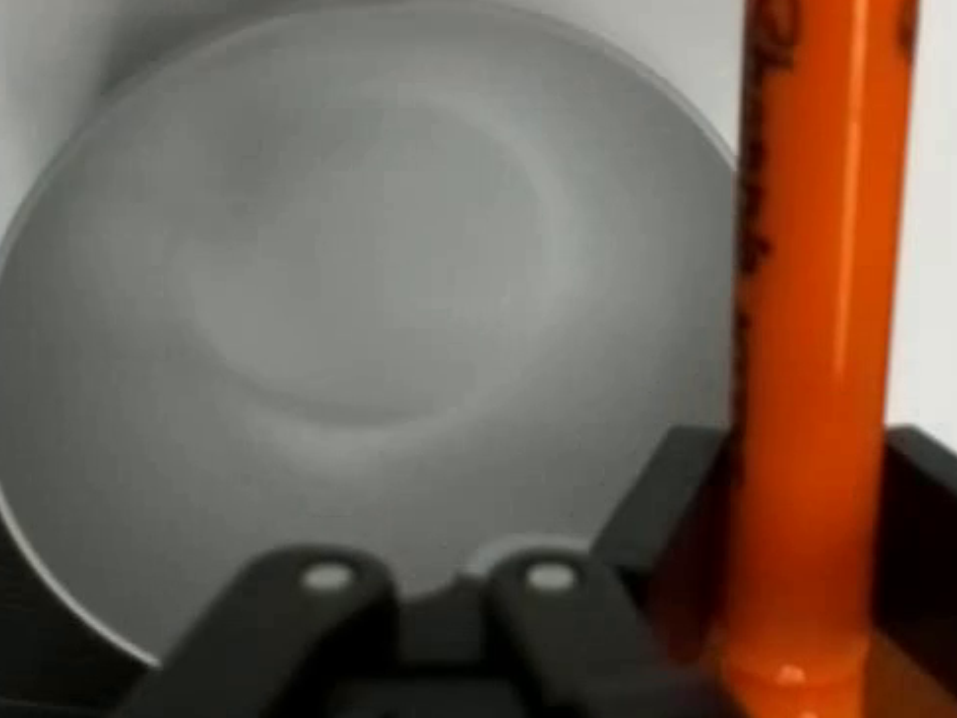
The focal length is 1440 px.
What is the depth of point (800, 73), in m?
0.14
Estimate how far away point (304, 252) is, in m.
0.36
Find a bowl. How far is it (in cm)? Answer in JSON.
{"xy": [355, 288], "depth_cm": 36.6}
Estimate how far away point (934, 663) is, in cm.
14.0
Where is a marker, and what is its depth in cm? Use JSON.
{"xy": [829, 168], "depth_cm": 14.3}
